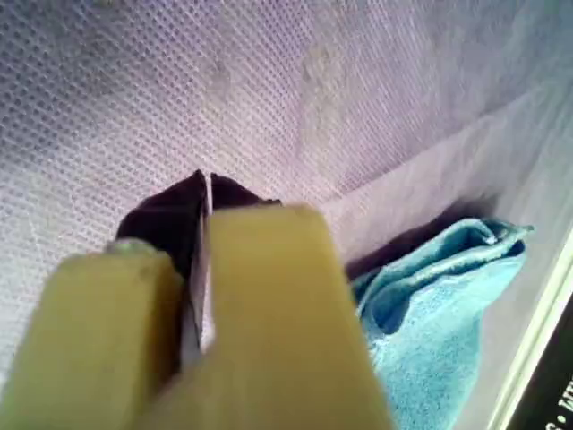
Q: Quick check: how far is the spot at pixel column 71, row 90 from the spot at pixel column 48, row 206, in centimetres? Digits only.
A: 2.3
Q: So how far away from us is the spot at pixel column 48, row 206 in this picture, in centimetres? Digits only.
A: 9.3
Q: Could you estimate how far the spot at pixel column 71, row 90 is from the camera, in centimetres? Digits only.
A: 8.6
